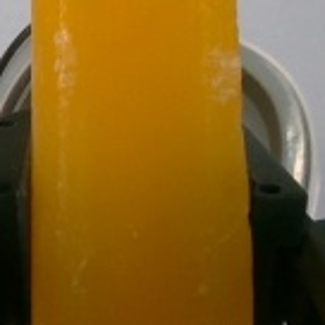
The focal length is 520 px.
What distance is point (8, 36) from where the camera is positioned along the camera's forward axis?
18.9cm

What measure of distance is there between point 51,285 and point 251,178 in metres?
0.038

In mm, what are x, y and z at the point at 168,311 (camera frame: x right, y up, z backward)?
(1, -22, -77)

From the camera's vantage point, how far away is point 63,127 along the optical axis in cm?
7.7

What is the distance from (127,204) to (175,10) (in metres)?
0.031

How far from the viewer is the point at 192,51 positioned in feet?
0.271

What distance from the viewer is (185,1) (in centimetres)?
8.3

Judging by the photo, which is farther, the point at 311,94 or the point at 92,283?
the point at 311,94

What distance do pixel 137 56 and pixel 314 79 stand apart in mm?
126

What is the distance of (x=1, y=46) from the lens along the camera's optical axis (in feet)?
0.616

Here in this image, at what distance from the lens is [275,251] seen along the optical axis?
0.085 m

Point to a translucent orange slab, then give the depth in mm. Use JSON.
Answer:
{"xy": [135, 192], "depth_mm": 78}

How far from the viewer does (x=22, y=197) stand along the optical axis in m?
0.080

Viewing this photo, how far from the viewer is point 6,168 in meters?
0.085

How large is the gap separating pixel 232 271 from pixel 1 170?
41 millimetres

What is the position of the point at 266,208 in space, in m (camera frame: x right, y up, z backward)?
(0.016, -0.007, -0.084)

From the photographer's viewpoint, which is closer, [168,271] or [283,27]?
[168,271]

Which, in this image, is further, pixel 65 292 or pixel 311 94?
pixel 311 94
